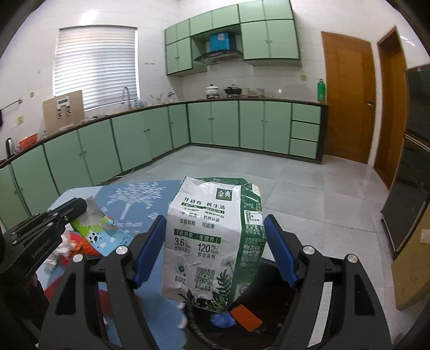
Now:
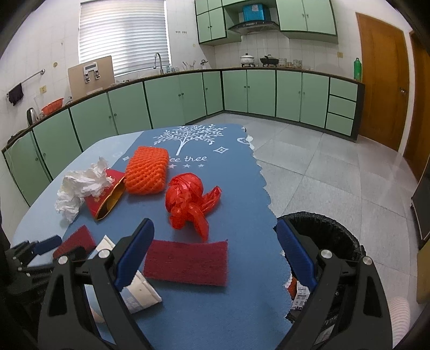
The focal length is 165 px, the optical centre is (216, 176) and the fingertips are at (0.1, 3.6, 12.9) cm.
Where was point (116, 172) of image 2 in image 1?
[77, 236]
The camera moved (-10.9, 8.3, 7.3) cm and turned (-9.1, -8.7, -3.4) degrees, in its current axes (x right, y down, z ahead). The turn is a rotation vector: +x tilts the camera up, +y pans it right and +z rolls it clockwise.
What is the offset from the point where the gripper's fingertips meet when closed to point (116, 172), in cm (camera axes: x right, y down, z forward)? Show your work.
Match in image 1: (77, 236)
Lens distortion: too large to triangulate
Depth: about 25.1 cm
Right of the camera: about -17.5 cm
Down from the camera: about -0.7 cm
From the fingertips = (right, down, depth) - fingertips = (-17.5, -0.7, 25.1) - (0.1, 3.6, 12.9) = (-17.6, -4.3, 12.2) cm
Is that point where the fingertips would close? no
